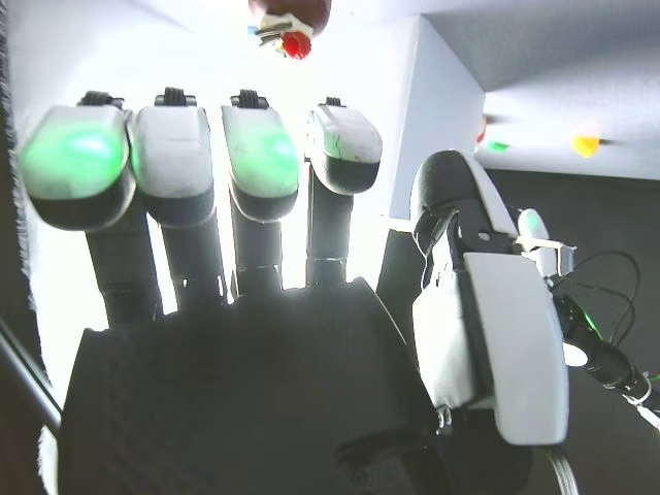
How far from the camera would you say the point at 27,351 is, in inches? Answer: 14.0 in
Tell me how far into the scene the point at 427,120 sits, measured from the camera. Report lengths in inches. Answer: 12.1 in
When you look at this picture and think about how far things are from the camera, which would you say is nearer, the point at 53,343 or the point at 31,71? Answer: The point at 31,71
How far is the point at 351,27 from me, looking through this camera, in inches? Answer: 11.6 in
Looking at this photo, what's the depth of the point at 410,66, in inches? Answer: 10.7 in
